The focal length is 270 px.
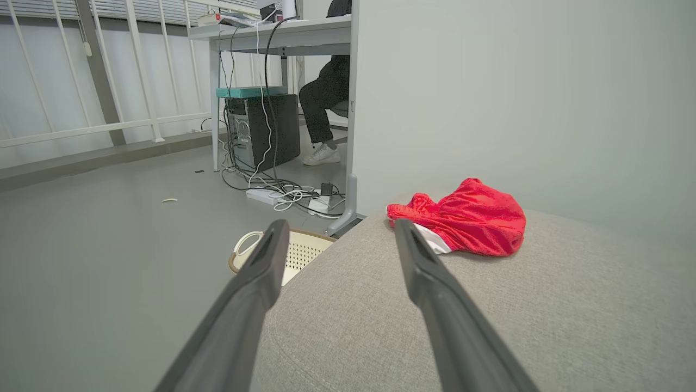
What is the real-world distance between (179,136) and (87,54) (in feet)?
2.35

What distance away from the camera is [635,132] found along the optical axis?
577 mm

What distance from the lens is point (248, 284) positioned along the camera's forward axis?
7.3cm

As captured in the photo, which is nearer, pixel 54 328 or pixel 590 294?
pixel 590 294

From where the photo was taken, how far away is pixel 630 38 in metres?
0.53

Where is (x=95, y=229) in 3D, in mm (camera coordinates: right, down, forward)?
(-1119, 94, 1144)

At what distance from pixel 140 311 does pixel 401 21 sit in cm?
114.4

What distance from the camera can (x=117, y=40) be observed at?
1.59m

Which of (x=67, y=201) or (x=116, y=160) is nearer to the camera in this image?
(x=67, y=201)

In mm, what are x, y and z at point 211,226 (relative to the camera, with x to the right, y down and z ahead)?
(-612, 82, 1190)

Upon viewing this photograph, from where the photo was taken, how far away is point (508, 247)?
33.5 centimetres

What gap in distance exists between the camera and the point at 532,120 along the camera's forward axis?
680 mm

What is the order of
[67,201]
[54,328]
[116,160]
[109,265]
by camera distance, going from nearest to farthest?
1. [54,328]
2. [109,265]
3. [67,201]
4. [116,160]

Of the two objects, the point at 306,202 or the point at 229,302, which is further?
the point at 306,202

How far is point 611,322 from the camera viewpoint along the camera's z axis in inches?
9.82

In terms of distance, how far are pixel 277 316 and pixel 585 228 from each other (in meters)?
0.50

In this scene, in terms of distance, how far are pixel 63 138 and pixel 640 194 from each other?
2.68 m

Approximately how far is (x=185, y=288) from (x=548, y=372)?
0.95 metres

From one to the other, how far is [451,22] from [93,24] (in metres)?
2.04

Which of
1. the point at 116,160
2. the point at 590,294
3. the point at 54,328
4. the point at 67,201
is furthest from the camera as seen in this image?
the point at 116,160

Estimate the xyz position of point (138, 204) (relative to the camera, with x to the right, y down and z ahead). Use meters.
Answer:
(-1.088, -0.021, 1.361)

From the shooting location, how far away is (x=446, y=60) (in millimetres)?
737

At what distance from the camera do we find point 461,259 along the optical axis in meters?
0.35
